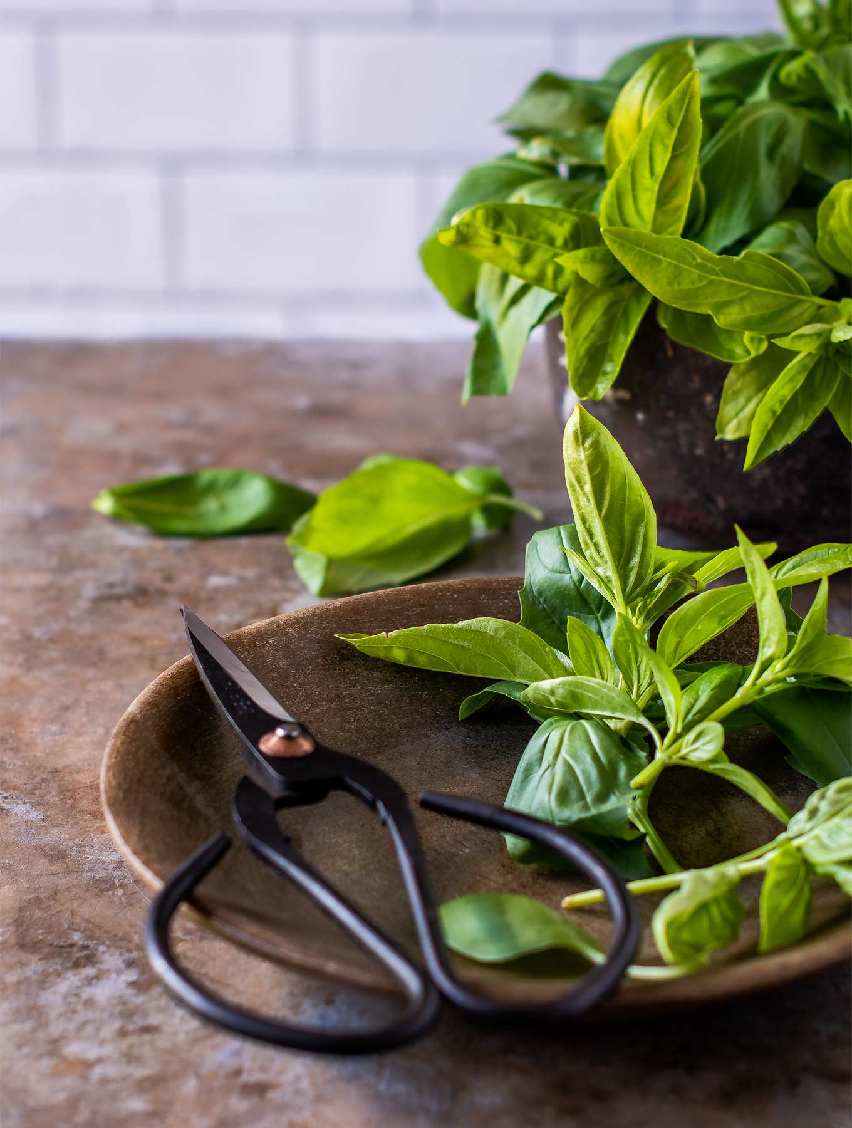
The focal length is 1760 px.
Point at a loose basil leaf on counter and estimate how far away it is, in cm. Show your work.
Position in the image: (384, 526)
Opposite edges: (294, 559), (510, 499)
Span in the image = √((510 − 294)² + (559 − 499)²) = 224 px
True span ≈ 9.6 cm
Depth = focal length × true span ÷ span in the image = 1760 × 9.6 ÷ 224 = 75.4 cm
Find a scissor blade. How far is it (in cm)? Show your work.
Position in the image: (229, 676)
Opposite edges: (181, 608), (291, 722)
Span in the image = √((291 − 181)² + (722 − 608)²) = 158 px
True span ≈ 4.9 cm
Depth = focal length × true span ÷ span in the image = 1760 × 4.9 ÷ 158 = 54.6 cm
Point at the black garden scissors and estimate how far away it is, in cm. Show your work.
Position in the image: (311, 783)
Opposite edges: (186, 631), (578, 1013)
Span in the image = √((578 − 186)² + (1013 − 631)²) = 547 px
True span ≈ 14.5 cm
Depth = focal length × true span ÷ span in the image = 1760 × 14.5 ÷ 547 = 46.7 cm
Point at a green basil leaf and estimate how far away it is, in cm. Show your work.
Position in the image: (467, 650)
Opposite edges: (336, 637), (566, 659)
Span in the image = √((566 − 336)² + (659 − 637)²) = 231 px
True span ≈ 7.3 cm
Depth = focal length × true span ÷ span in the image = 1760 × 7.3 ÷ 231 = 55.6 cm
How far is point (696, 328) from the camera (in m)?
0.652
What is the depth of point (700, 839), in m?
0.532
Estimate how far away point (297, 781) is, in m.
0.496
